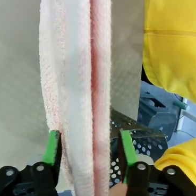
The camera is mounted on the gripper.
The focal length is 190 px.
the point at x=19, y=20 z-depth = 405 millimeters
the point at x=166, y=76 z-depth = 523 millimeters
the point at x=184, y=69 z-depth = 434 millimeters
